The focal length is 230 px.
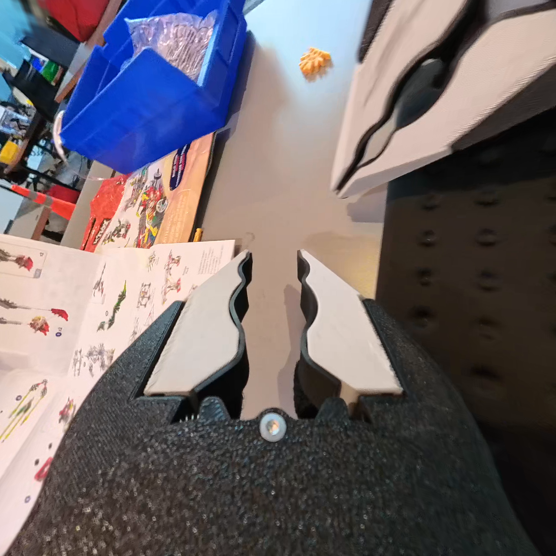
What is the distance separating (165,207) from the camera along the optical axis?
309mm

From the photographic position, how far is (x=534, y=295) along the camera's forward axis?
0.322ft

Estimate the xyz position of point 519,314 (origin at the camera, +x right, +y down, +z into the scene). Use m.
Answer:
(0.102, 0.015, 0.099)

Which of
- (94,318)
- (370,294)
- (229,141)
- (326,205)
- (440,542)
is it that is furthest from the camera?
(94,318)

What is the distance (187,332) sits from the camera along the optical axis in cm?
8.0

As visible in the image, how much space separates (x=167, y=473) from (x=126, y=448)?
1.4 cm

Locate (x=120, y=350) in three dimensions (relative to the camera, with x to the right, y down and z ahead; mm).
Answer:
(-183, 84, 270)

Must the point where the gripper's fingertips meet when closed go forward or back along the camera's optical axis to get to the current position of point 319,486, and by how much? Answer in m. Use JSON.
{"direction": "back", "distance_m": 0.109}

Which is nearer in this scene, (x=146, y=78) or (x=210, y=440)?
(x=210, y=440)

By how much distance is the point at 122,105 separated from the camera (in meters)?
0.284

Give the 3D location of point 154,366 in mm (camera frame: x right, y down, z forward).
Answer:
(-36, 26, 68)

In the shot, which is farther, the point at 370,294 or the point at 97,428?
the point at 370,294

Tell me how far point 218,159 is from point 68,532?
31.8 centimetres

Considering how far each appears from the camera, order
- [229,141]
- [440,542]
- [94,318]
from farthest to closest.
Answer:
[94,318]
[229,141]
[440,542]

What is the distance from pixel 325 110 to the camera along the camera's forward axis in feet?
0.721

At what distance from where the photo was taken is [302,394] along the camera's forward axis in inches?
6.15

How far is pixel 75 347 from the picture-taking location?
345 mm

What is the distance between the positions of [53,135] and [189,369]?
500mm

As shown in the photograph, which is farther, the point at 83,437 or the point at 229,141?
the point at 229,141

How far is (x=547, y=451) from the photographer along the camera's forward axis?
0.278ft

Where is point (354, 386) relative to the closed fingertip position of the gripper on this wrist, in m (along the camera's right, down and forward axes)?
(0.021, 0.045, -0.089)

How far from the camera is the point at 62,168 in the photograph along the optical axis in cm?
437.4

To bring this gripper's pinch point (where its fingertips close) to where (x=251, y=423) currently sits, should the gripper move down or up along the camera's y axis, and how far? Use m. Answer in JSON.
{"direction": "down", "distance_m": 0.048}

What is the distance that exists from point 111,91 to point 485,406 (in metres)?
0.418

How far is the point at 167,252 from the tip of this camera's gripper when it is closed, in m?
0.164

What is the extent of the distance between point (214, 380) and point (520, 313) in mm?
125

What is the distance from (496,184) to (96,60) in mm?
623
